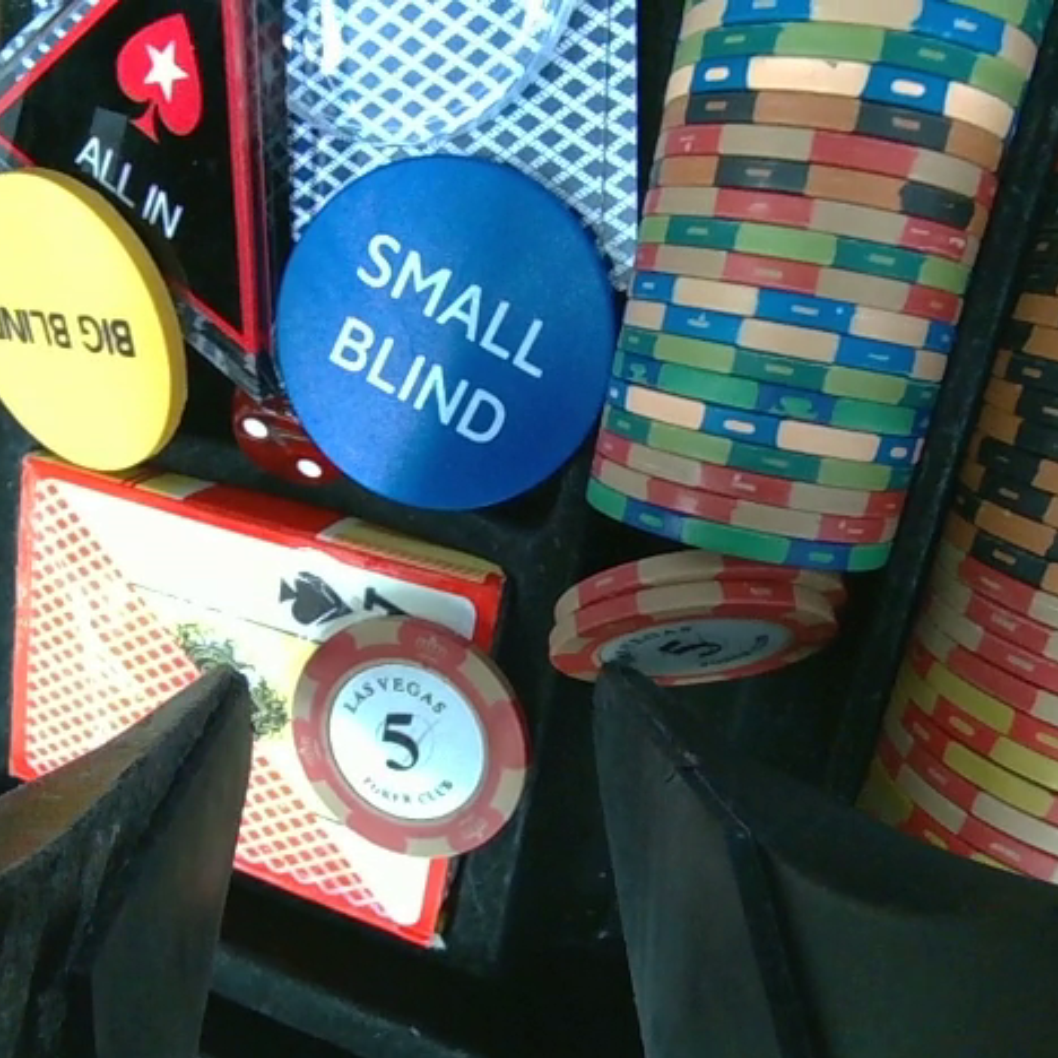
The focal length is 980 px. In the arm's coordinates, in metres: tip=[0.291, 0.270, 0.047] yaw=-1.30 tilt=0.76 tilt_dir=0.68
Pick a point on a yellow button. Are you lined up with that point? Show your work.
Yellow button: pixel (68, 315)
Going straight down, the gripper lands at: (428, 682)
Error right in the picture ≈ -0.056 m
Error up in the picture ≈ 0.055 m
Picture right, in the arm's axes = (cos(yaw), sin(yaw)) = (cos(-1.30), sin(-1.30)) = (0.267, -0.964)
Picture up, in the arm's axes = (-sin(yaw), cos(yaw)) = (0.964, 0.267)
Move = error right * picture right + error up * picture up = -0.056 * (0.267, -0.964) + 0.055 * (0.964, 0.267) = (0.038, 0.069) m
Goal = tip + move = (0.291, 0.270) + (0.038, 0.069) = (0.329, 0.339) m
Length of the move = sqrt(0.038^2 + 0.069^2) = 0.079 m
Lined up (within 0.02 m)? 0.079 >= 0.02, so no
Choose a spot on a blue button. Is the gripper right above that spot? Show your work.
Blue button: pixel (448, 328)
Going straight down, the gripper lands at: (428, 682)
Error right in the picture ≈ 0.004 m
Error up in the picture ≈ 0.053 m
Picture right, in the arm's axes = (cos(yaw), sin(yaw)) = (cos(-1.30), sin(-1.30)) = (0.267, -0.964)
Picture up, in the arm's axes = (-sin(yaw), cos(yaw)) = (0.964, 0.267)
Move = error right * picture right + error up * picture up = 0.004 * (0.267, -0.964) + 0.053 * (0.964, 0.267) = (0.052, 0.010) m
Goal = tip + move = (0.291, 0.270) + (0.052, 0.010) = (0.343, 0.280) m
Length of the move = sqrt(0.052^2 + 0.010^2) = 0.053 m
Lined up (within 0.02 m)? 0.053 >= 0.02, so no
